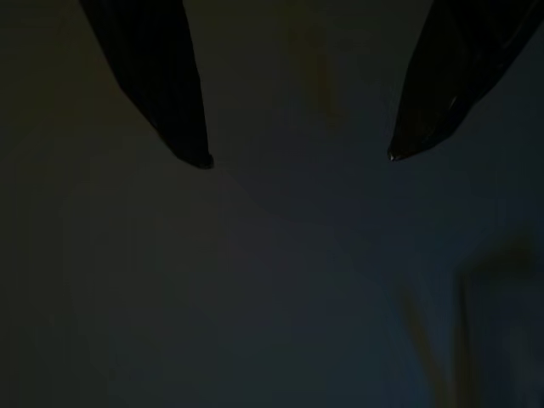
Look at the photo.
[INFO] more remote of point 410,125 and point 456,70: point 410,125
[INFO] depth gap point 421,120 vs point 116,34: 2.6 centimeters
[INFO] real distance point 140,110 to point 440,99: 7.1 centimeters
